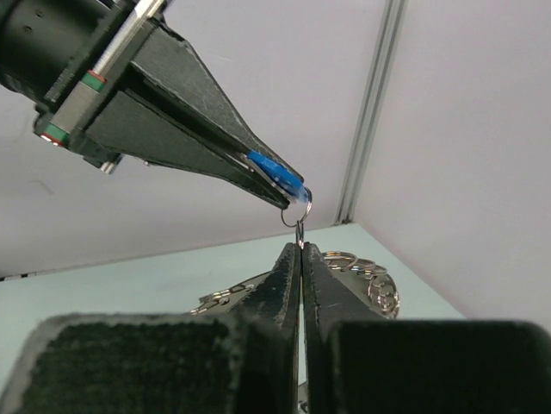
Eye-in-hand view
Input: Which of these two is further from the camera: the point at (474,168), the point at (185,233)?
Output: The point at (185,233).
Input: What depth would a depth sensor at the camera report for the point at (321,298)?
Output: 88 millimeters.
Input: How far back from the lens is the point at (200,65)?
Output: 148 millimeters.
